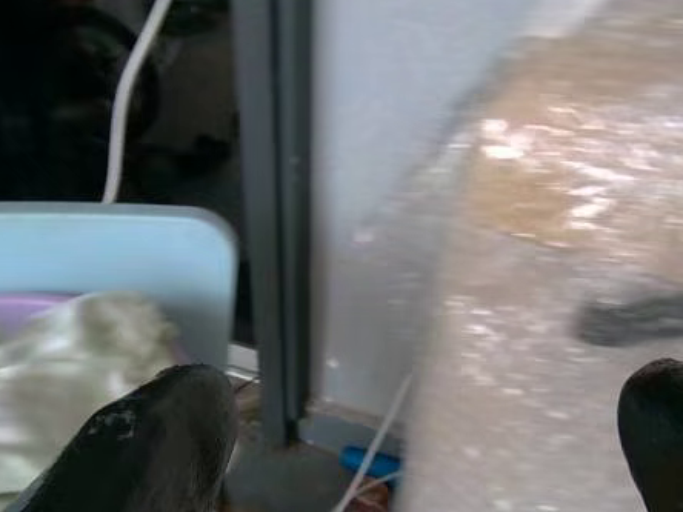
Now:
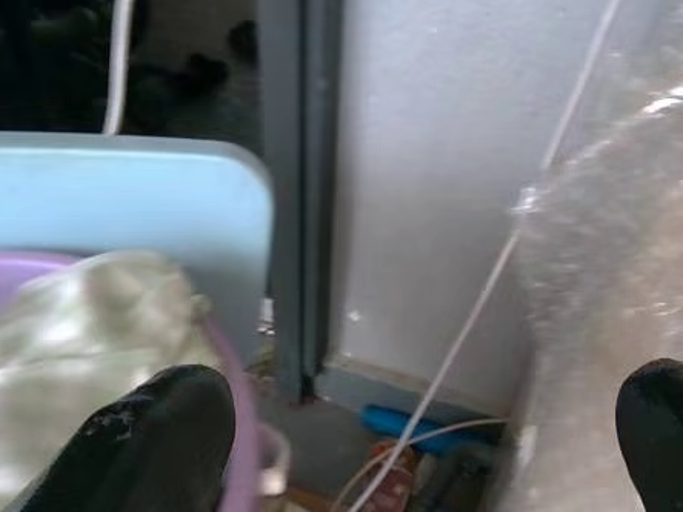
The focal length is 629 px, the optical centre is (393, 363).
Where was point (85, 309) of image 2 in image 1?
[76, 329]
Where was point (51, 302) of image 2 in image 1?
[50, 324]
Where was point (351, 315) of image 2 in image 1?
[329, 363]
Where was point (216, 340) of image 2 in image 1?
[179, 357]
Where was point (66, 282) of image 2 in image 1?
[63, 311]
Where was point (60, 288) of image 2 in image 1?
[58, 315]
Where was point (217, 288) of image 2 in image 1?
[189, 324]
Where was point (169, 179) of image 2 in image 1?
[150, 236]
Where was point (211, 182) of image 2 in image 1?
[183, 238]
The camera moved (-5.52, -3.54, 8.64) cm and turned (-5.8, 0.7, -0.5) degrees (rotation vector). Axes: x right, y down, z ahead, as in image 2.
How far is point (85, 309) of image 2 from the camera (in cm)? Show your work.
Match in image 1: (76, 329)
Lens distortion: small
With the camera's turn undone = (76, 329) rotated by (5.8, -0.7, 0.5) degrees = (63, 261)
Parallax in y = 261 − 309 = -48 px
Pixels from centre = 261 − 363 = -102 px
Depth = (focal length × move down − pixels from centre × move ahead) ÷ parallax = (629 × (-3.54) − (-102) × 8.64) ÷ (-48) = (-2226.66 − (-881.28)) ÷ (-48) = -1345.38 ÷ (-48) = 28.0 cm
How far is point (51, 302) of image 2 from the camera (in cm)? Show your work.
Match in image 1: (50, 324)
Lens distortion: small
With the camera's turn undone = (50, 324) rotated by (5.8, -0.7, 0.5) degrees = (36, 256)
Parallax in y = 256 − 302 = -46 px
Pixels from centre = 256 − 363 = -107 px
Depth = (focal length × move down − pixels from centre × move ahead) ÷ parallax = (629 × (-3.54) − (-107) × 8.64) ÷ (-46) = (-2226.66 − (-924.48)) ÷ (-46) = -1302.18 ÷ (-46) = 28.3 cm
